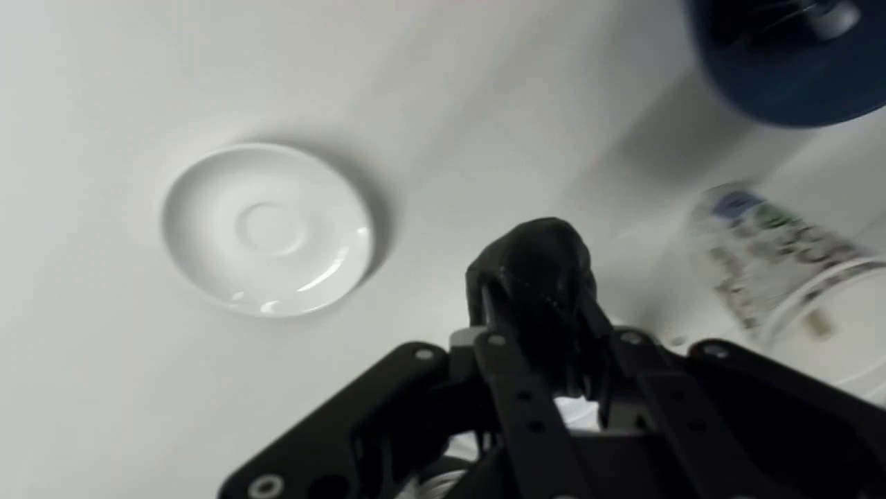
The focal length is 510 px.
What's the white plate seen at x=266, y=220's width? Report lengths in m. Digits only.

0.119

